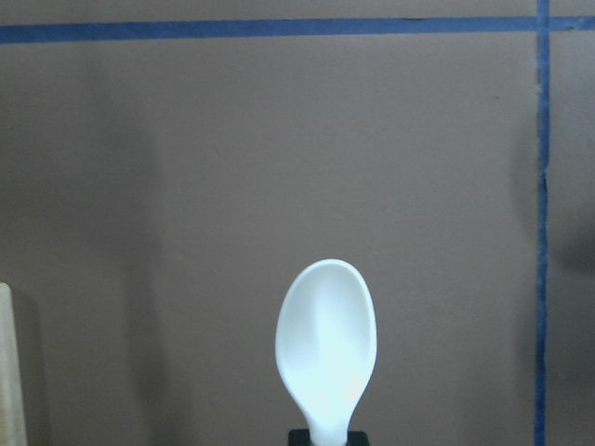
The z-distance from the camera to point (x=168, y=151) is 10.4 inches.
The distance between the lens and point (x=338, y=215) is 11.4 inches.
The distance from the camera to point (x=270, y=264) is 11.2 inches.
